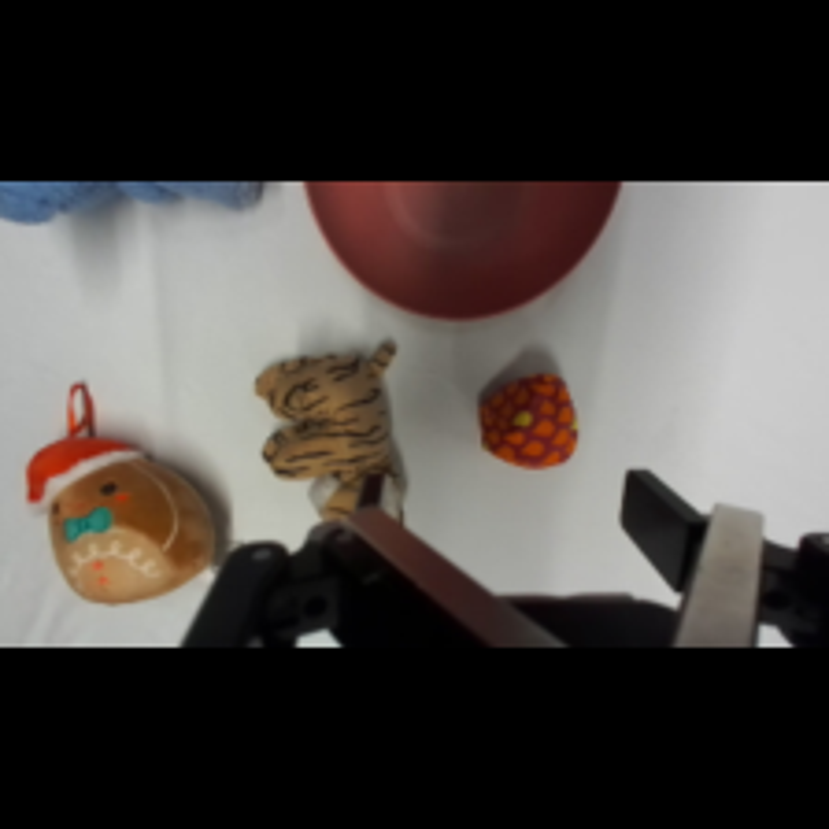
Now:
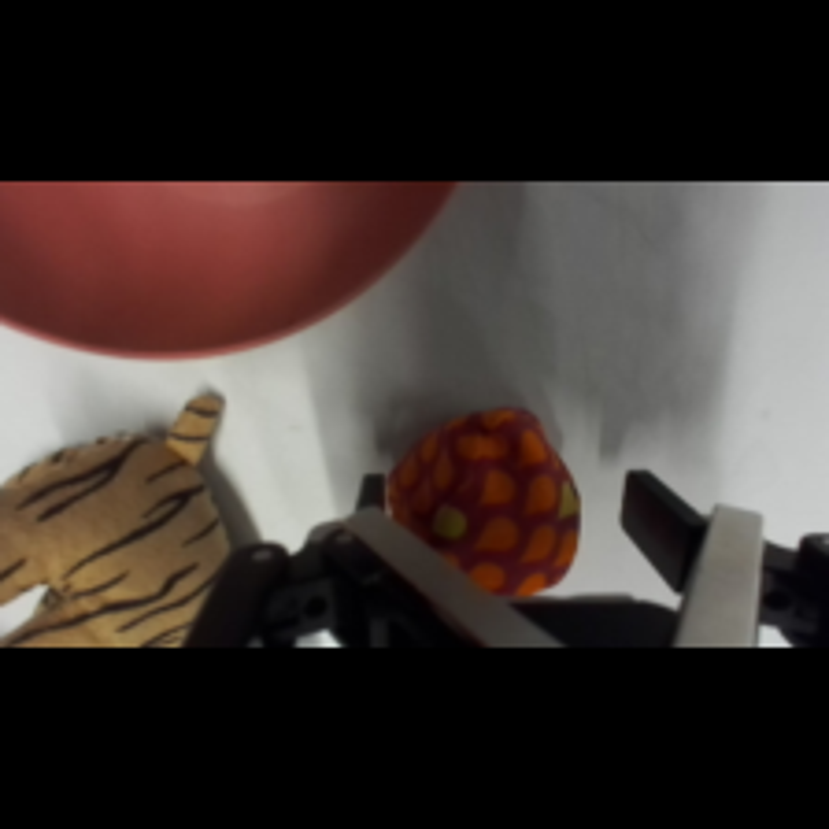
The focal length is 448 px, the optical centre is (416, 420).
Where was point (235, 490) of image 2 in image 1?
[386, 399]
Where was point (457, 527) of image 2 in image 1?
[524, 420]
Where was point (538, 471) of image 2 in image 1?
[564, 403]
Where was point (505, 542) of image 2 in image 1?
[544, 431]
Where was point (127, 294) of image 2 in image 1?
[403, 286]
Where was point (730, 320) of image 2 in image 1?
[659, 354]
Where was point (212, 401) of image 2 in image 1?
[393, 346]
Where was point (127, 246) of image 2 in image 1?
[394, 262]
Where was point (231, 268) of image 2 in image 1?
[441, 282]
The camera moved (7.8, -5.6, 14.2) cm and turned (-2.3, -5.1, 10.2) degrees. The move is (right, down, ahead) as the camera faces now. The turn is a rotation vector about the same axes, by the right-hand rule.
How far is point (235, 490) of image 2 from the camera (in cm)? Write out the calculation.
In image 1: (386, 399)
Lens distortion: small
With the camera's turn undone = (386, 399) rotated by (2.3, 5.1, -10.2) degrees = (421, 383)
Parallax in x = 421 - 235 = 186 px
Pixels from centre = 421 - 416 = 5 px
Depth = (focal length × move right - pixels from centre × move ahead) / parallax = (448 × 7.8 - 5 × 14.2) / 186 = (3494.4 - 71) / 186 = 3423.4 / 186 = 18.4 cm
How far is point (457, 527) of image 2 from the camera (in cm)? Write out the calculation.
In image 1: (524, 420)
Lens distortion: small
With the camera's turn undone = (524, 420) rotated by (2.3, 5.1, -10.2) degrees = (564, 379)
Parallax in y = 379 - 527 = -148 px
Pixels from centre = 379 - 420 = -41 px
Depth = (focal length × move down - pixels from centre × move ahead) / parallax = (448 × (-5.6) - (-41) × 14.2) / (-148) = (-2508.8 - (-582.2)) / (-148) = -1926.6 / (-148) = 13.0 cm
